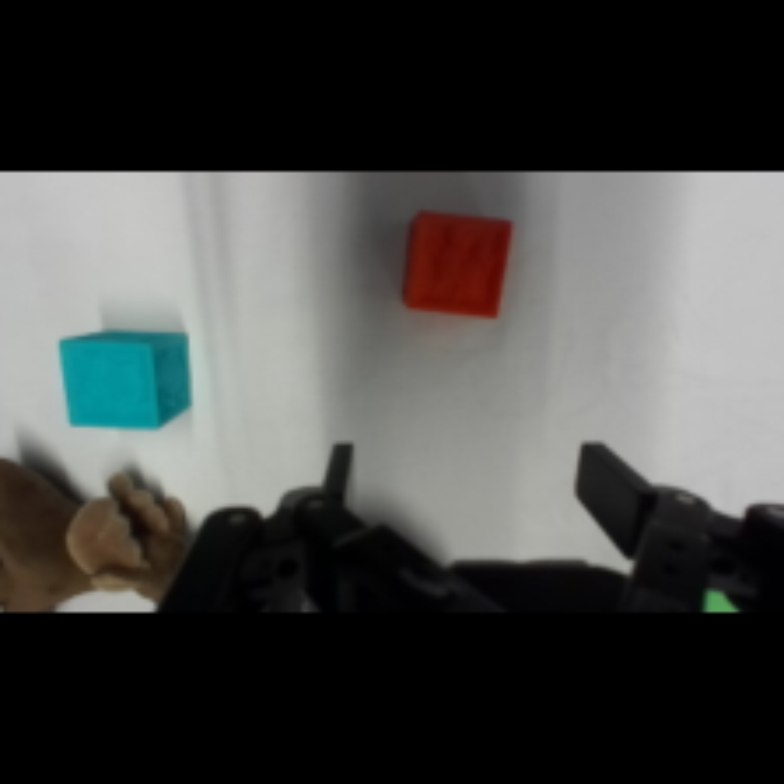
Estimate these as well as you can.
Query: Counting items across the picture from one side, which side, right or left, should you count from for the red cube at x=456, y=264 to be counted before the cyan cube at x=124, y=379?
Result: Right.
Query: Drawing a vertical divider line midway between the red cube at x=456, y=264 and the cyan cube at x=124, y=379, which side of it is the cyan cube at x=124, y=379 on, left or right?
Result: Left.
